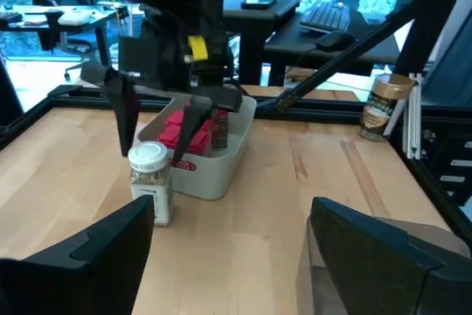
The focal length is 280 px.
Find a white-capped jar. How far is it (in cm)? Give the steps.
Position in the image: (150, 182)
Endpoints: (131, 186), (171, 182)
Size in pixels = sqrt((171 - 131)^2 + (186 - 182)^2) = 40 px
Actual size ≈ 4.6 cm
Depth = focal length * actual size / size in pixels = 280 * 4.6 / 40 = 32.2 cm
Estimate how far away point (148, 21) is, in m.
0.283
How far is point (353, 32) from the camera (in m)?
0.812
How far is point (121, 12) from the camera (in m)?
2.304
